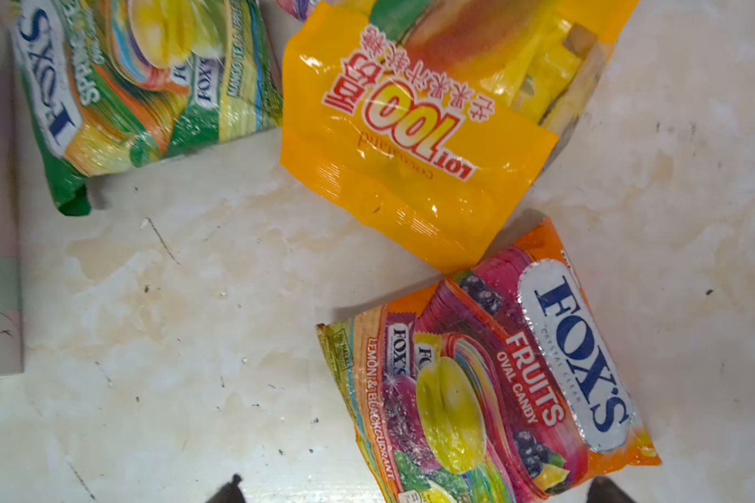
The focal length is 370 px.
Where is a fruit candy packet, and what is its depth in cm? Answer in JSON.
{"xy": [493, 410], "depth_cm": 17.9}
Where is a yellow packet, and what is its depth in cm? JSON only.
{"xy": [427, 70], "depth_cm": 17.4}
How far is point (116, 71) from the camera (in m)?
0.195
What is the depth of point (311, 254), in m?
0.222
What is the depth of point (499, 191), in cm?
17.1
